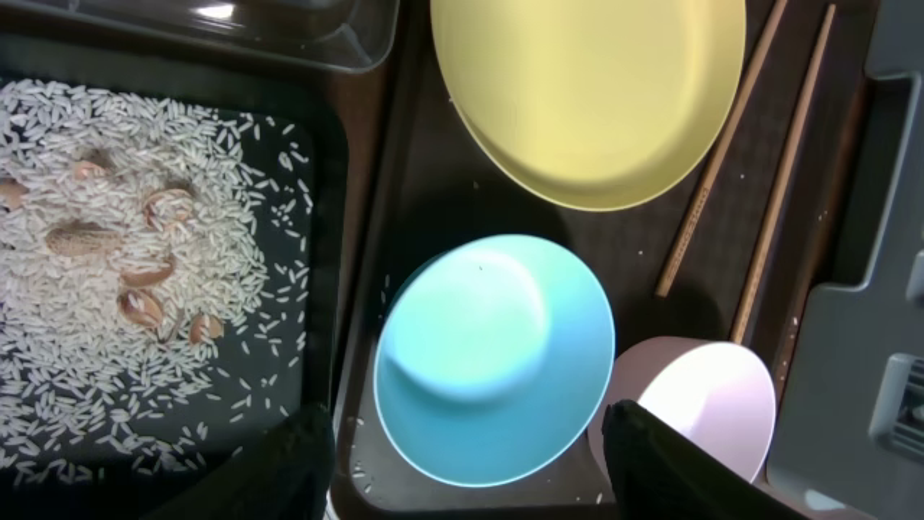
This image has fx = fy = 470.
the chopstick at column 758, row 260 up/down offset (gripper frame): 67 mm down
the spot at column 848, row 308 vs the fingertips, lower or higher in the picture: higher
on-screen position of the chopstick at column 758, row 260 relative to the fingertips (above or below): above
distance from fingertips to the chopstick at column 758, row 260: 301 mm
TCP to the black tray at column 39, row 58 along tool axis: 116 mm
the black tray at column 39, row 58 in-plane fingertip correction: 157 mm left and 64 mm up
